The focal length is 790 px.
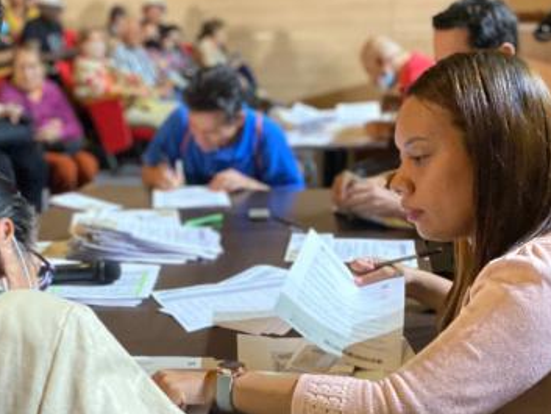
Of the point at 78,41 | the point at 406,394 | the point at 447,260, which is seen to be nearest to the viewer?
the point at 406,394

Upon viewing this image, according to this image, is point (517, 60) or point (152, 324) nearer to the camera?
point (517, 60)

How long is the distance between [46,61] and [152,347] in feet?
15.5

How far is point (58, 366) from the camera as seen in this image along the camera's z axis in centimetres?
77

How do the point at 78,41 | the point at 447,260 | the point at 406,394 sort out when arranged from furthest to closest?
the point at 78,41
the point at 447,260
the point at 406,394

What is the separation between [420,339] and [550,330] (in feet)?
1.37

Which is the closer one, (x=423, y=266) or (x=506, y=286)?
(x=506, y=286)

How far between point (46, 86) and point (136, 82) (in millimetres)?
1295

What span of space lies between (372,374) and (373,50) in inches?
155

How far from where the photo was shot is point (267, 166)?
269 centimetres

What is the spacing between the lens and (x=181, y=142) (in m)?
2.78

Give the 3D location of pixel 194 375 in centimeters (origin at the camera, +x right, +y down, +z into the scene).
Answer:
(-11, 23, 107)

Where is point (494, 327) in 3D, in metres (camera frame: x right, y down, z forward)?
(0.25, 0.14, 0.93)

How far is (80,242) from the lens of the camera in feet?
5.85

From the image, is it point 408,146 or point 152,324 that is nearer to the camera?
point 408,146

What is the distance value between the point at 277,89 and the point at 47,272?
6.26 meters

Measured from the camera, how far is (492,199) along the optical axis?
104 centimetres

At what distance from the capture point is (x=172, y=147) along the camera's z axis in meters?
2.77

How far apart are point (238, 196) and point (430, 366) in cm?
149

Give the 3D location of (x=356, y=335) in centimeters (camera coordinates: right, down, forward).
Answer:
(13, 21, 127)

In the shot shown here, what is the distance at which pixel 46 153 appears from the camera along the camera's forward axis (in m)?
4.50

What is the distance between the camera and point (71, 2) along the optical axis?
7426 mm

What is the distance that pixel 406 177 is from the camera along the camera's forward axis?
1.10m
